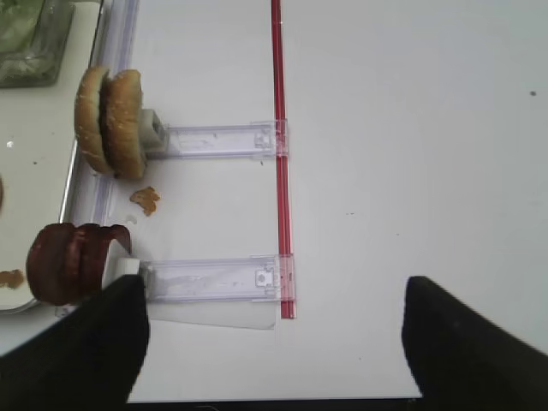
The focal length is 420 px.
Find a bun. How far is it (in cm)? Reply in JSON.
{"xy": [126, 154], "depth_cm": 33.1}
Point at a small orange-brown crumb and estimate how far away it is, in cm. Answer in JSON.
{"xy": [145, 197], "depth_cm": 37.9}
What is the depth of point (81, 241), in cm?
30.4
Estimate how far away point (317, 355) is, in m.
0.322
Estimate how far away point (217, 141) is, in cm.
40.3
